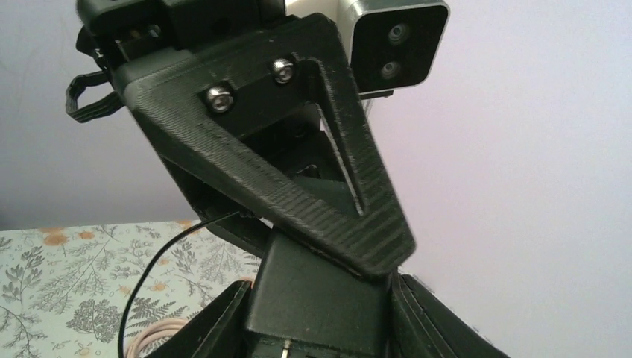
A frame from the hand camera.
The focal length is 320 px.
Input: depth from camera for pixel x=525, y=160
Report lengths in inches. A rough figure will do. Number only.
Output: 21
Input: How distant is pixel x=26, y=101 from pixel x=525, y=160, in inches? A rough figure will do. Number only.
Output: 31
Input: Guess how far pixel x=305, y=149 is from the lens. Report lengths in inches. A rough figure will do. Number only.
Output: 6
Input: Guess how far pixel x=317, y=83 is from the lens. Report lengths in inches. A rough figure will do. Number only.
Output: 4
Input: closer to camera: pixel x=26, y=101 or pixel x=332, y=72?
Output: pixel x=332, y=72
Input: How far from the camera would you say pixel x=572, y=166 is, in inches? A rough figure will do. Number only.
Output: 19
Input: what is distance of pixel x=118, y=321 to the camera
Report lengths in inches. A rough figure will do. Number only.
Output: 16
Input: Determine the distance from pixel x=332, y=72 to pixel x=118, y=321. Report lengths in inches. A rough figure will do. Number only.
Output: 18
